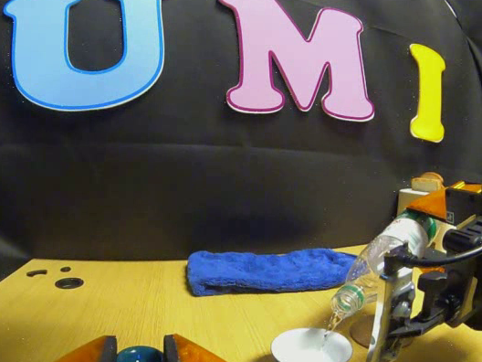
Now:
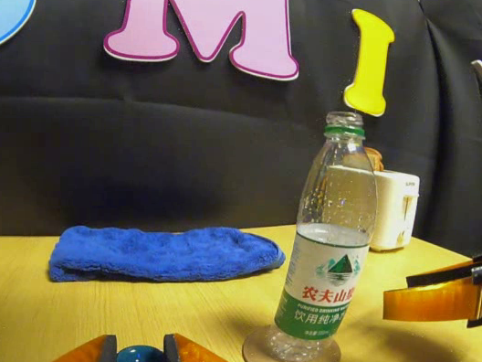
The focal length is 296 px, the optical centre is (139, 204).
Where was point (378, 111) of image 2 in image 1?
[438, 137]
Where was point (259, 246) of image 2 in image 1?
[351, 261]
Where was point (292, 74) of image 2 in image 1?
[369, 115]
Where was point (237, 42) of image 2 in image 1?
[327, 91]
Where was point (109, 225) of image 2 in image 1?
[227, 249]
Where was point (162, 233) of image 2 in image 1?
[270, 255]
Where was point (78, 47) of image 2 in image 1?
[204, 99]
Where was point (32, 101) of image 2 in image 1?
[169, 147]
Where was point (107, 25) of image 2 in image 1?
[225, 78]
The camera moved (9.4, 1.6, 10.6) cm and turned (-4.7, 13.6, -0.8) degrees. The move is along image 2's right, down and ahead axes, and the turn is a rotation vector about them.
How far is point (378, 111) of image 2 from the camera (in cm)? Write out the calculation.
In image 1: (438, 137)
Lens distortion: too large to triangulate
Depth ≈ 48.6 cm
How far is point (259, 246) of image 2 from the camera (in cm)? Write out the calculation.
In image 1: (351, 261)
Lens distortion: too large to triangulate
Depth ≈ 40.0 cm
